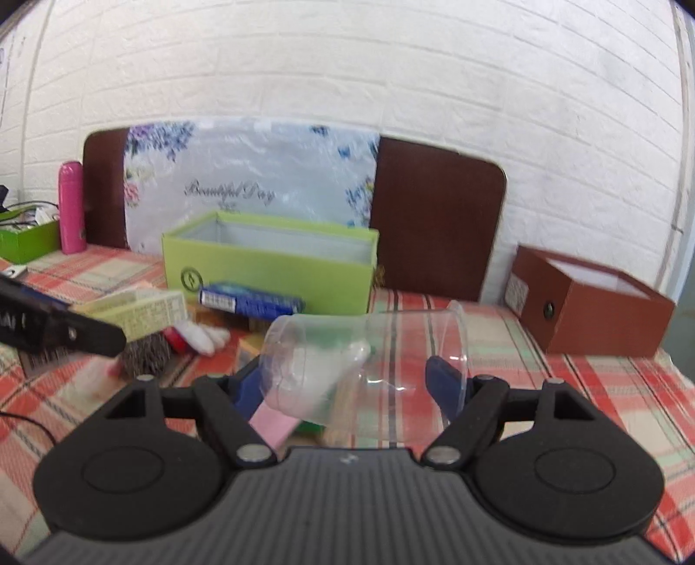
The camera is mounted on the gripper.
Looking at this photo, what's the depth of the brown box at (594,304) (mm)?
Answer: 335mm
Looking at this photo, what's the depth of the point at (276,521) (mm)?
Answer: 38mm
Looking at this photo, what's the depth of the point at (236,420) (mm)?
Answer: 68mm
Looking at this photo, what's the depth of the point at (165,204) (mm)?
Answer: 515mm
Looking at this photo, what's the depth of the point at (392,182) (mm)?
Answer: 475mm
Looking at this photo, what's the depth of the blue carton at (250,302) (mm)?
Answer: 330mm
